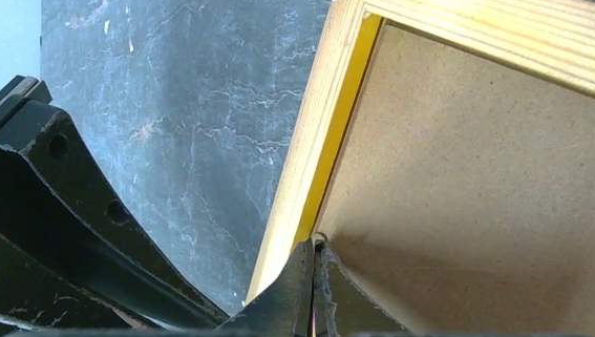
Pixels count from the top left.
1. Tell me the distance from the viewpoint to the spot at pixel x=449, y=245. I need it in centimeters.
Depth: 12.0 centimeters.
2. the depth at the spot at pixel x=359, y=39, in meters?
Roughly 0.132 meters from the viewpoint.
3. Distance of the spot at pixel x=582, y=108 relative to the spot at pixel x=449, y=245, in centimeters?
Looks like 4.6 centimeters.
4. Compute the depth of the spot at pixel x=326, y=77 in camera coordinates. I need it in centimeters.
Looks like 13.9 centimeters.
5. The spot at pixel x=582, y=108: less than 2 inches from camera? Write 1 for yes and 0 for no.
0
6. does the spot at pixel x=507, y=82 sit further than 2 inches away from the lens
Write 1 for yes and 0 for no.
1
